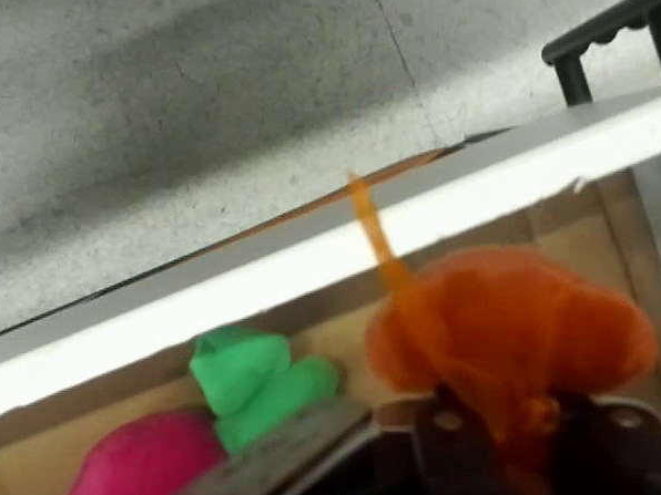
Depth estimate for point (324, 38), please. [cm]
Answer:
About 74.9cm.
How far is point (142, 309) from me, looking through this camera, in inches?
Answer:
About 8.1in from the camera.
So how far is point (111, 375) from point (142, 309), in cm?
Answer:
Just about 8.6cm.
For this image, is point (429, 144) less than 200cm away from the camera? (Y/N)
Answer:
Y
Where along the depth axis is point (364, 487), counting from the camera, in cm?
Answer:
Depth: 11.5cm.
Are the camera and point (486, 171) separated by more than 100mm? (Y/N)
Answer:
Y
